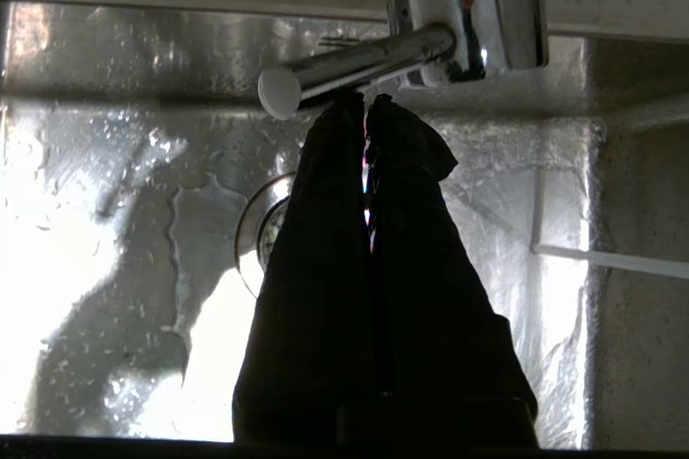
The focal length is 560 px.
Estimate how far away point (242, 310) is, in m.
0.433
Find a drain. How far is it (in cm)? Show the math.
Location: (261, 217)
Endpoints: (242, 278), (274, 180)
Span in the image = √((274 - 242)² + (278 - 180)²) = 103 px
Actual span ≈ 8.0 cm
Distance = focal length × actual span / span in the image = 560 × 8.0 / 103 = 43.5 cm
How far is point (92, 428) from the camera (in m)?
0.423
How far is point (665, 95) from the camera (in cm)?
38.0
